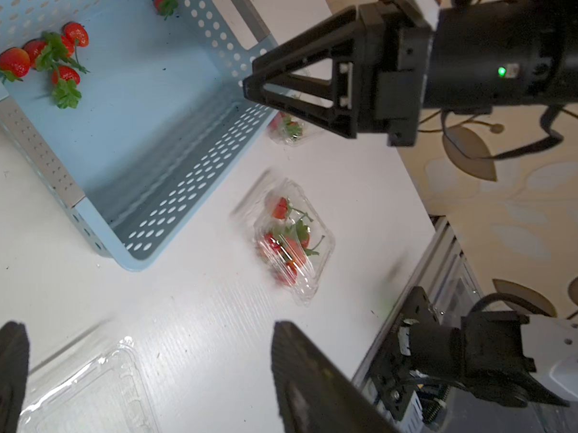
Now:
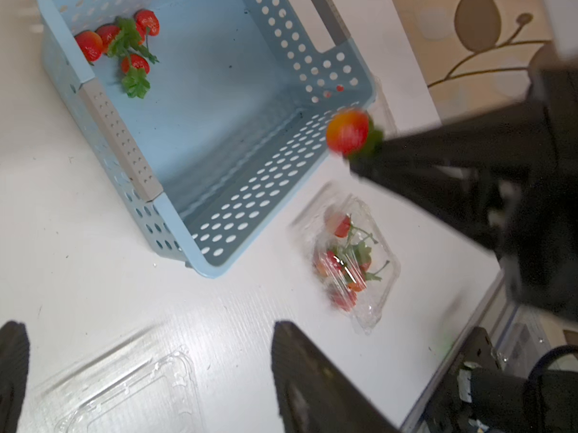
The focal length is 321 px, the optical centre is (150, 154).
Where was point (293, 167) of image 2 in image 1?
[221, 160]
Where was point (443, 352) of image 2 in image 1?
[385, 313]
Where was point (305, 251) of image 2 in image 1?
[248, 236]
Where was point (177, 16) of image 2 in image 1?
[107, 25]
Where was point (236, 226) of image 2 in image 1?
[166, 220]
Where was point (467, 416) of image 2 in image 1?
[407, 368]
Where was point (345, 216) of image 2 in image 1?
[281, 199]
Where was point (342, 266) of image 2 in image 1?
[278, 246]
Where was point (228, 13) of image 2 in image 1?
[159, 18]
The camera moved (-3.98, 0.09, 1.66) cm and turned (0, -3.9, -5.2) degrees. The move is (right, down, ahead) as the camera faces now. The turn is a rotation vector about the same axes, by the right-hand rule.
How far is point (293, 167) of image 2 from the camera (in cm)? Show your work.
Same point in image 1: (221, 160)
Lens distortion: small
Without the rotation = (221, 160) rotated by (0, 3.9, 5.2) degrees = (243, 168)
Disparity in x = 243 - 293 = -50 px
Pixels from centre = 243 - 150 = 93 px
Depth = (focal length · move right - pixels from centre · move ahead) / disparity = (321 · (-3.98) - 93 · 1.66) / (-50) = (-1277.58 - 154.38) / (-50) = -1431.96 / (-50) = 28.6 cm
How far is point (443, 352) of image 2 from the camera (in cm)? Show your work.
Same point in image 1: (385, 313)
Lens distortion: small, but non-square pixels can throw off triangulation
Depth ≈ 43.1 cm
